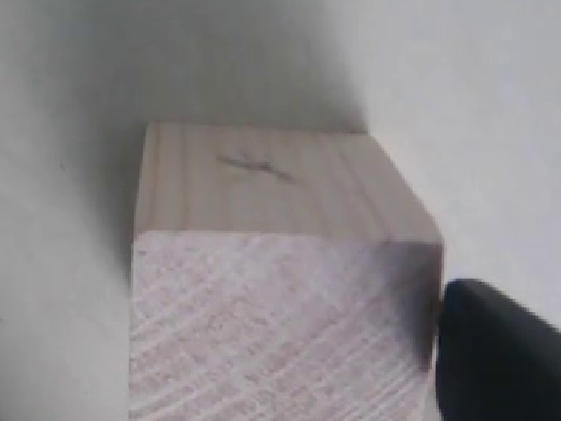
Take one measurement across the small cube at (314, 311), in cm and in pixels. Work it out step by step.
Actual span: about 4.9 cm
Edges: (131, 297), (436, 321)
Span in pixels = sqrt((436 - 131)^2 + (321 - 297)^2) = 306 px
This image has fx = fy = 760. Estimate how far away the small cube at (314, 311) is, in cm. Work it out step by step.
Depth = focal length * actual span / span in pixels = 760 * 4.9 / 306 = 12.2 cm
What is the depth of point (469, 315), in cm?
10.7
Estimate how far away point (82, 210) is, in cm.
17.2
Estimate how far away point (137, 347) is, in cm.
12.3
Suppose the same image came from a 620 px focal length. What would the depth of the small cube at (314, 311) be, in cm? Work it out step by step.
Depth = focal length * actual span / span in pixels = 620 * 4.9 / 306 = 9.9 cm
